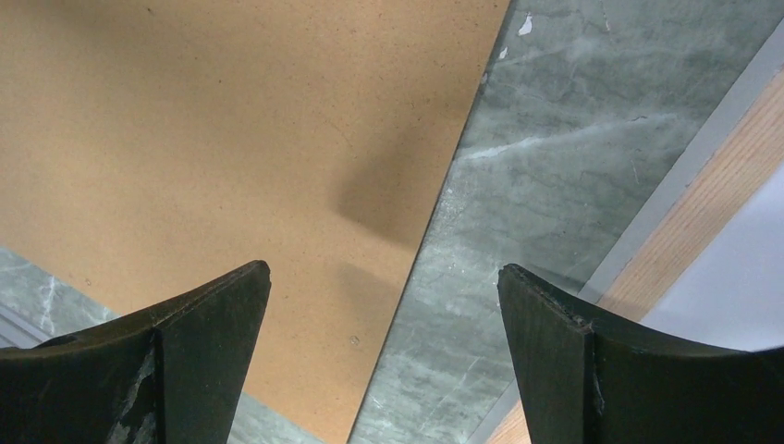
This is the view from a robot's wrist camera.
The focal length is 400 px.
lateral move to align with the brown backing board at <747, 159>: 111 millimeters to the right.
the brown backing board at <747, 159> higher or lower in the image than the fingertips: Higher.
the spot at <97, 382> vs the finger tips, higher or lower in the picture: Lower.
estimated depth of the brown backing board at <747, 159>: 120 millimeters.
